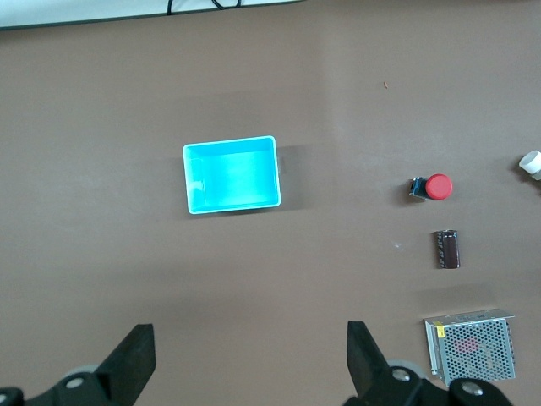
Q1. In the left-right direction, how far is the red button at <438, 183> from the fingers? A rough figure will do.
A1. In the left-right direction, the red button at <438, 183> is displaced from the claw by 0.25 m to the right.

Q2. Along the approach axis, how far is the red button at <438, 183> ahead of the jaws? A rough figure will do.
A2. The remaining forward travel before the fingers are even with the red button at <438, 183> is 0.32 m.

